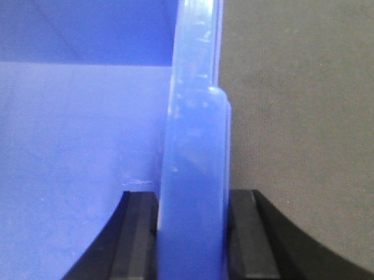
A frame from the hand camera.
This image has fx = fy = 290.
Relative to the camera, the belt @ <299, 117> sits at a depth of 48.0 cm.
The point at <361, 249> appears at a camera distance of 38.2 cm.
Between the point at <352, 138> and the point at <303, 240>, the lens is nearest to the point at <303, 240>.
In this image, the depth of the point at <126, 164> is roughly 28.0 cm.
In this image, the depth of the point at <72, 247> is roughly 26.2 cm.
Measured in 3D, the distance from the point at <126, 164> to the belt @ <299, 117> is 31.8 cm.
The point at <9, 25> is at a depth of 25.0 cm.
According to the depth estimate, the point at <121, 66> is 30.8 cm from the camera.
